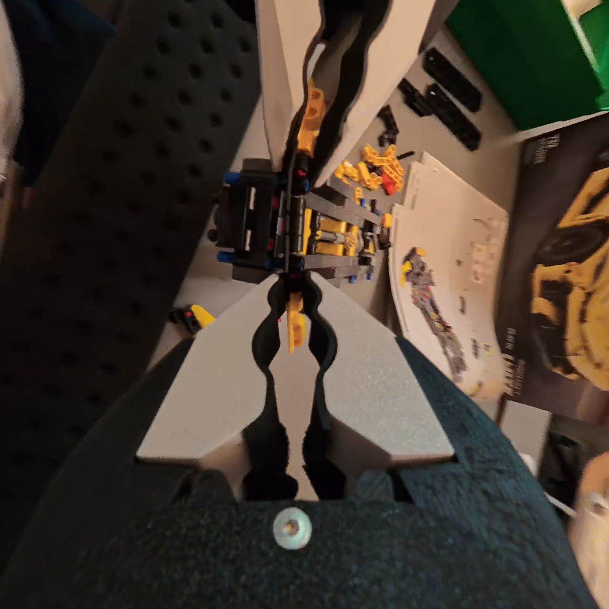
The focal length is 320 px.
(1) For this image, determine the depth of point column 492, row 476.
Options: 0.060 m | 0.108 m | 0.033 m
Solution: 0.060 m
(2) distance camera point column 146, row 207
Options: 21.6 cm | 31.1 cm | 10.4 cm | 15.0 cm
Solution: 21.6 cm
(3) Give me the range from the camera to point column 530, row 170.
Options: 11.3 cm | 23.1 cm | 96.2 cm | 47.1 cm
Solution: 47.1 cm
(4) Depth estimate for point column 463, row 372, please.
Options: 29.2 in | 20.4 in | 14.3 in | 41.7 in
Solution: 14.3 in
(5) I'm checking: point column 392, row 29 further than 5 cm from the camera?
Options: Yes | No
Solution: Yes
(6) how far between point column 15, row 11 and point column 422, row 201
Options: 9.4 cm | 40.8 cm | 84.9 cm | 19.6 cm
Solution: 40.8 cm
